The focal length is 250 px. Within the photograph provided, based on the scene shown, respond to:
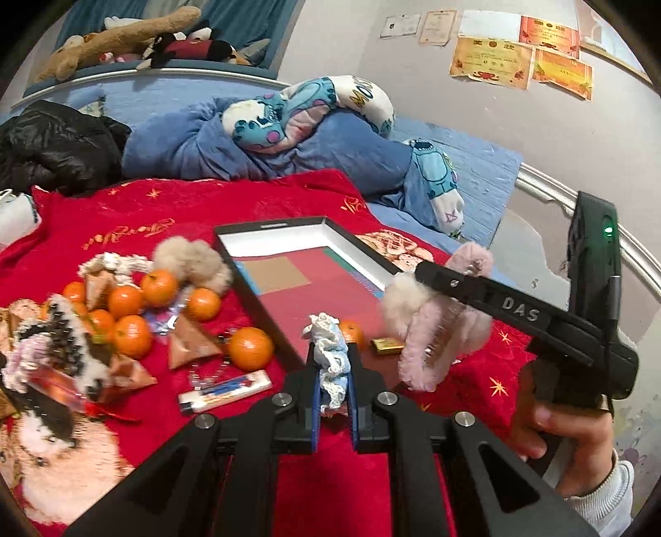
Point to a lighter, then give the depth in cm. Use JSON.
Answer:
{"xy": [225, 390], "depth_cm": 17.3}

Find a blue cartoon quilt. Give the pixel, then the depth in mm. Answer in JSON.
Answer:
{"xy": [289, 124], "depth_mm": 636}

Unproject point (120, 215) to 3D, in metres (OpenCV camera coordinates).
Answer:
(-0.435, -0.141, 0.373)

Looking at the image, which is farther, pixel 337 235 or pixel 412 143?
pixel 412 143

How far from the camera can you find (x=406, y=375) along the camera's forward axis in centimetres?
16.4

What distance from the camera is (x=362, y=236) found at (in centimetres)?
48.2

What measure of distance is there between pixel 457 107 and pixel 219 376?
1145 mm

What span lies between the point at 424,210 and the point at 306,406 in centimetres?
76.0

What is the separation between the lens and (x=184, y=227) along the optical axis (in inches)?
15.34

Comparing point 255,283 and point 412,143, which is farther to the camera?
point 412,143

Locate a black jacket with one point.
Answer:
(54, 145)

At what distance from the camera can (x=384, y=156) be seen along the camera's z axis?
685mm

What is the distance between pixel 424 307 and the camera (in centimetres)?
17.0

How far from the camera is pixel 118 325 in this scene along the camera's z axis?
0.17 metres

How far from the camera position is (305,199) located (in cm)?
58.3

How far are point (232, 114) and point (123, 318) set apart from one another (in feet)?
2.20

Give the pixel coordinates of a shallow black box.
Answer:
(231, 248)

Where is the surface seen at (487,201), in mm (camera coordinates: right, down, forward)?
(564, -295, 755)

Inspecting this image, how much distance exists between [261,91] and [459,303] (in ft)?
4.39

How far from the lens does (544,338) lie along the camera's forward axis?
86 mm

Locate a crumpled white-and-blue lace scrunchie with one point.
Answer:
[329,351]

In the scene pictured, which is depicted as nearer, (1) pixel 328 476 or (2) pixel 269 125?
(1) pixel 328 476

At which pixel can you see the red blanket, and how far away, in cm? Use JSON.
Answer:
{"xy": [165, 207], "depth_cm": 43.9}
